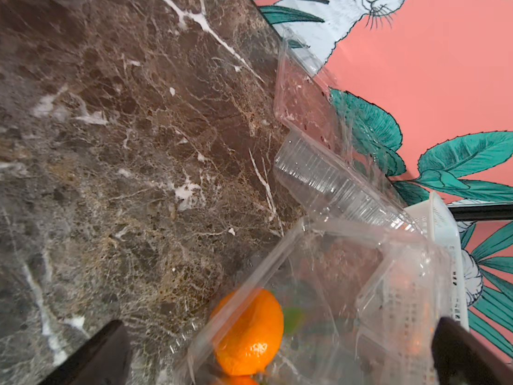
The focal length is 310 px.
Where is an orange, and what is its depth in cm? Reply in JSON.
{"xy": [247, 346], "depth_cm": 23.4}
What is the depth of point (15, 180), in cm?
17.9
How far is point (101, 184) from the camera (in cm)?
21.6
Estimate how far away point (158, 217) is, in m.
0.246
